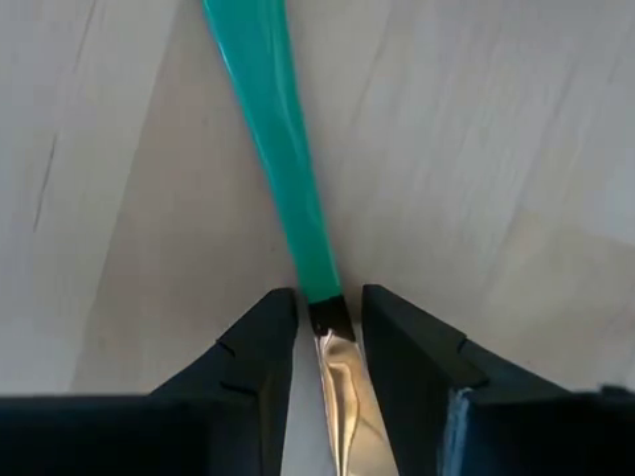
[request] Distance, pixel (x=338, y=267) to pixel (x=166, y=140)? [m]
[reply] about 0.043 m
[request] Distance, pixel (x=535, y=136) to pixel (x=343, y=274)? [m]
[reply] about 0.049 m
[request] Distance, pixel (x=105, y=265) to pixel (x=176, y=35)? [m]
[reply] about 0.047 m
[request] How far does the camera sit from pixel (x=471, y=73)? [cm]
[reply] about 8.8 cm
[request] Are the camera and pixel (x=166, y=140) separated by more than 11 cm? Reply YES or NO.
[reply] NO
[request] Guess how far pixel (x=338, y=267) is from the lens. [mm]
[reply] about 91 mm
